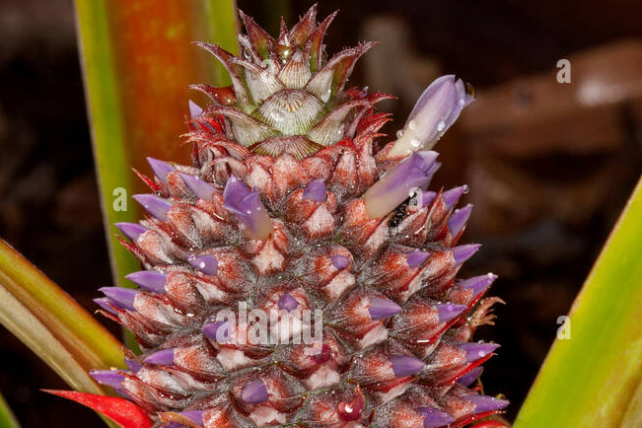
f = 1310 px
camera to the spot at pixel (271, 85) distance pls
A) 249 mm
B) 142 mm
Answer: A)
What's the camera depth reading for the purple flower near (432, 115)?
A) 423 mm
B) 253 mm
C) 151 mm
Answer: B)
Camera distance of the spot at pixel (296, 310)?
A) 37 mm
B) 68 mm
C) 127 mm
D) 237 mm
Answer: D)
Judging by depth only, is the spot at pixel (588, 368) nearer to the viewer than the spot at pixel (239, 422)?
A) No
B) Yes
Answer: A)
